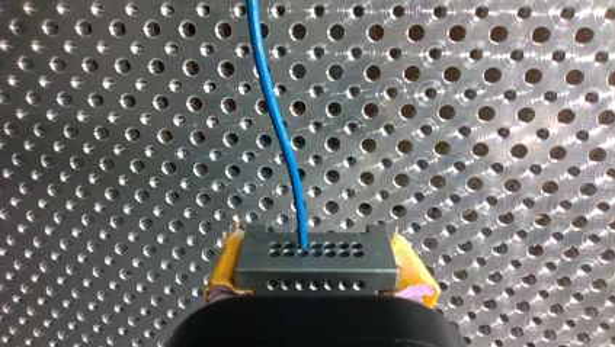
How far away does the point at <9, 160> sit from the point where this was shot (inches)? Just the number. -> 11.1
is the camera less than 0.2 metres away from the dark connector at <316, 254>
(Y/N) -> Y.
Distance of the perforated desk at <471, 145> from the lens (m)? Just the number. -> 0.239
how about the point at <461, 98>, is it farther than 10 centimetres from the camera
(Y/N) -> Y.
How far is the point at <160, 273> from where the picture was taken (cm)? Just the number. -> 29.7
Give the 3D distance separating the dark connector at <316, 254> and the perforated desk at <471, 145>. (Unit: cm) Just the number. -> 14.8
